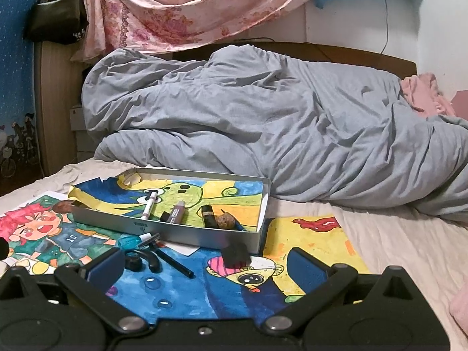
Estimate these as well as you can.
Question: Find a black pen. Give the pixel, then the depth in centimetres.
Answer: 175,262, 32 centimetres

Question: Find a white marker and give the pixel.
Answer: 148,208

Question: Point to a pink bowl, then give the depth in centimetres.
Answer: I don't see any pink bowl in this image.

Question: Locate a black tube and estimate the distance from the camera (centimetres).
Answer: 208,215, 41 centimetres

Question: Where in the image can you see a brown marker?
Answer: 177,214

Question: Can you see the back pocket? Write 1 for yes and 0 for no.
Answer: 0

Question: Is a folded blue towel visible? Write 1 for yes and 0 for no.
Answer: 0

